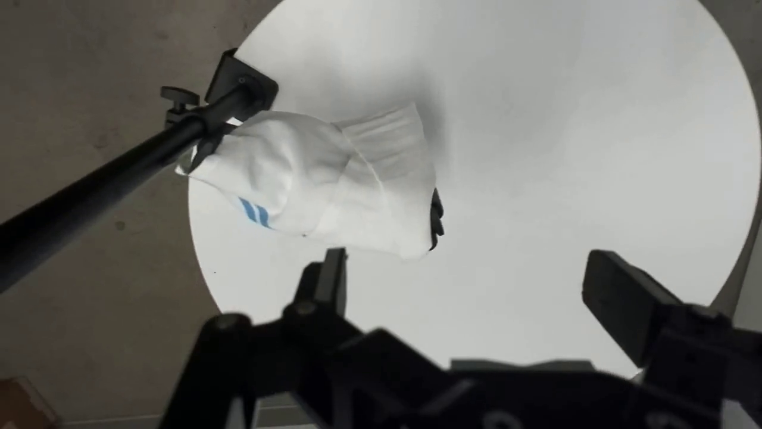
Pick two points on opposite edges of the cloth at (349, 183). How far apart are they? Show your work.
True span ≈ 20.5 cm
Edge pixels: (220, 191), (435, 179)
Span in pixels = √((435 - 220)² + (191 - 179)²) = 215 px
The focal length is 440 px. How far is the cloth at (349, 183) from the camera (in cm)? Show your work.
Distance from the camera = focal length · true span / span in pixels = 440 · 20.5 / 215 = 42.0 cm
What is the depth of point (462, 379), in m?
0.087
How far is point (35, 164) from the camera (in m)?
1.545
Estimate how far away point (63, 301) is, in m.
1.823
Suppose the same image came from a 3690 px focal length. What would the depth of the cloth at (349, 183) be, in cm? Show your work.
Distance from the camera = focal length · true span / span in pixels = 3690 · 20.5 / 215 = 351.8 cm
